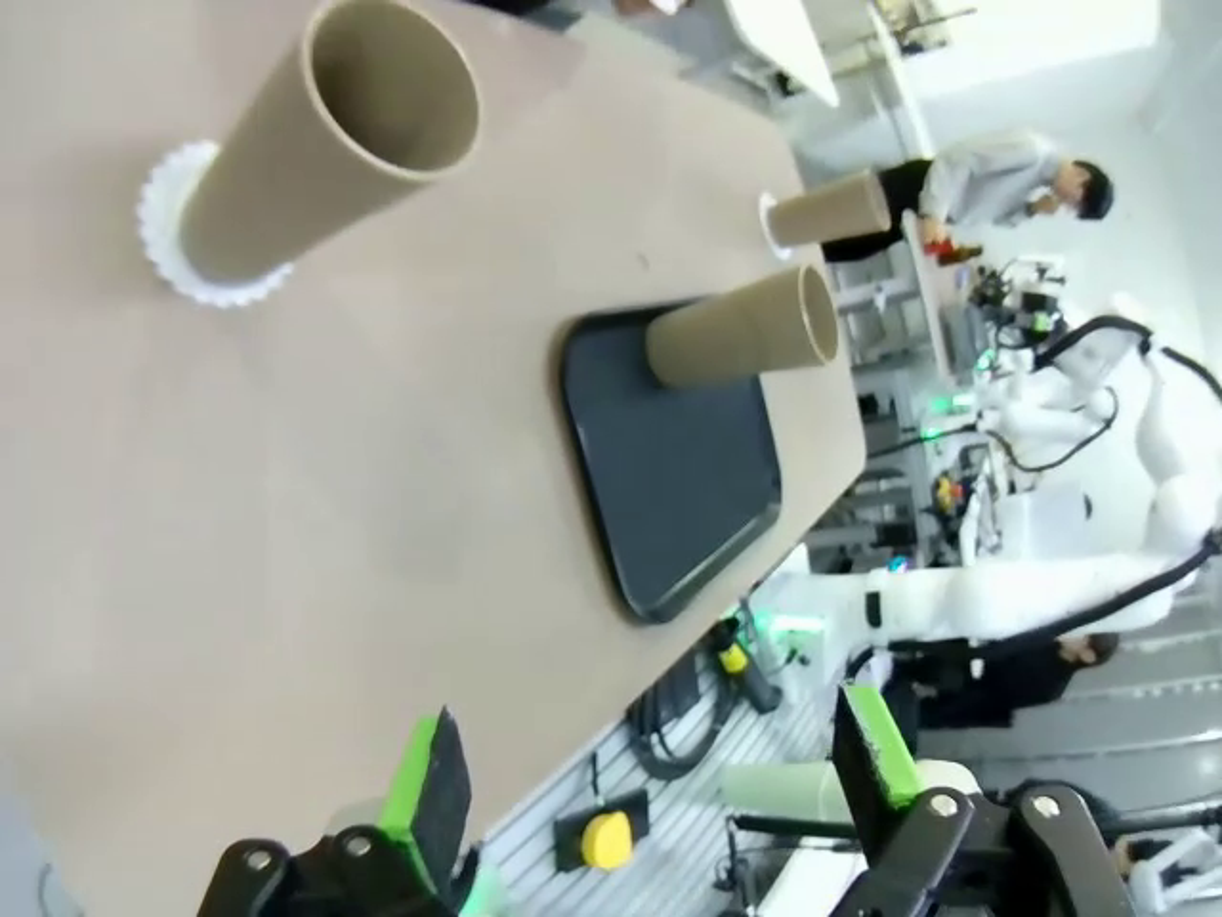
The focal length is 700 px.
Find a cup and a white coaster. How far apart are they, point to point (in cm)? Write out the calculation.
Cup: at (766, 325), depth ~ 53.9 cm
White coaster: at (176, 176), depth ~ 29.1 cm
Difference across the image ~ 35.4 cm
Depth difference = 53.9 - 29.1 = 24.8 cm
Straight-line distance = sqrt(difference across the image**2 + depth difference**2) = sqrt(35.4**2 + 24.8**2) = 43.2 cm
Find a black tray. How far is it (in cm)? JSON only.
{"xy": [680, 472], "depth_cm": 63.8}
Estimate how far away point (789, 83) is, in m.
3.623
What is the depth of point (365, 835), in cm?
8.7
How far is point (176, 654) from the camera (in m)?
0.276
